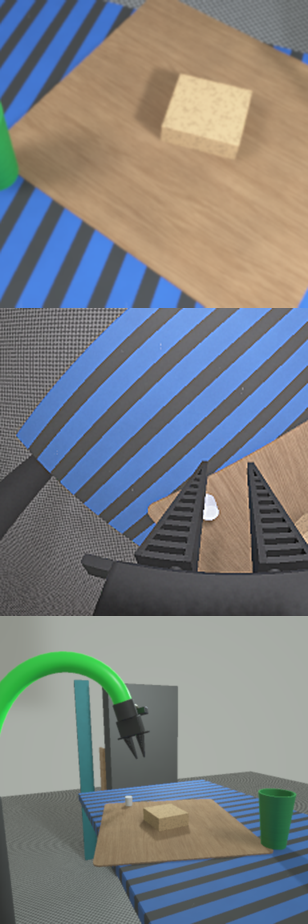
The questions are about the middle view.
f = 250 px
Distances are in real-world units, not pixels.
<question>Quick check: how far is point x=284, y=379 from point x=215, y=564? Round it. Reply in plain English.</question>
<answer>Straight line: 29 cm.</answer>
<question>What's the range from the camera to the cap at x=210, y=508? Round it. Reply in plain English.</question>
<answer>Looks like 30 cm.</answer>
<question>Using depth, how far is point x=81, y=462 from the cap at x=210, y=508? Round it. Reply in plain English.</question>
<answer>I'd say 17 cm.</answer>
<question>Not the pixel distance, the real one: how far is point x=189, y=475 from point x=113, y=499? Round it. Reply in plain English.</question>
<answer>My estimate is 10 cm.</answer>
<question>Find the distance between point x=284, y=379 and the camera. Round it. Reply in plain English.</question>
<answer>26 cm.</answer>
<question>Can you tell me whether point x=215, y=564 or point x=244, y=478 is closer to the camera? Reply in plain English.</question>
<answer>Point x=244, y=478 is nearer the lens.</answer>
